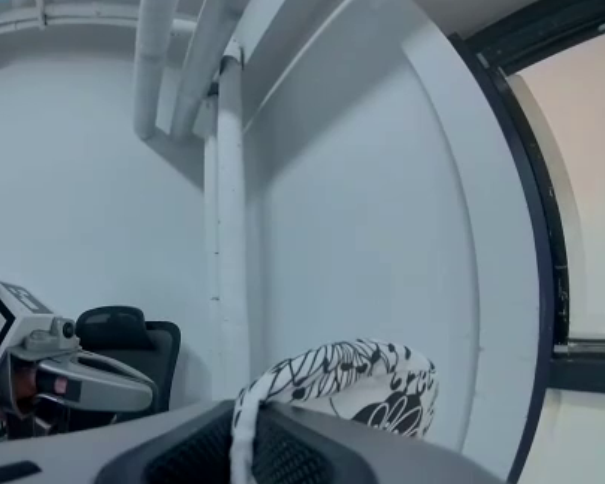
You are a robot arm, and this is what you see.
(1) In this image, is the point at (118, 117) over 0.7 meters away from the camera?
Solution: yes
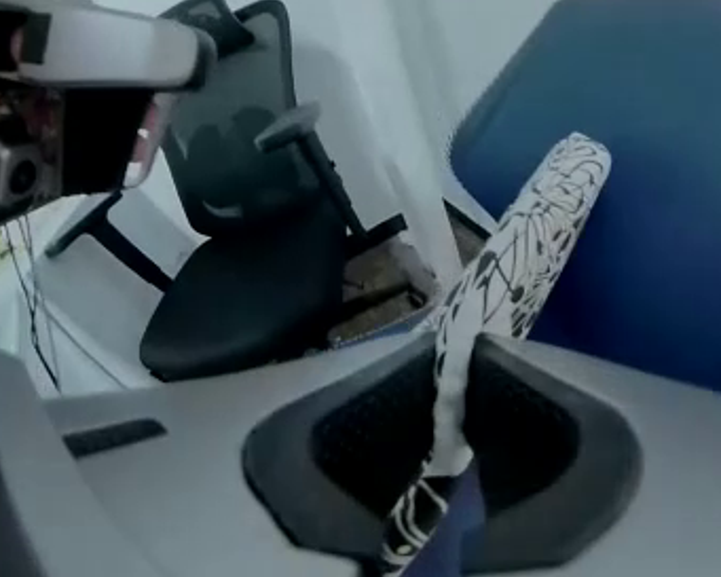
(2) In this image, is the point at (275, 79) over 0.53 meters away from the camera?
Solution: yes
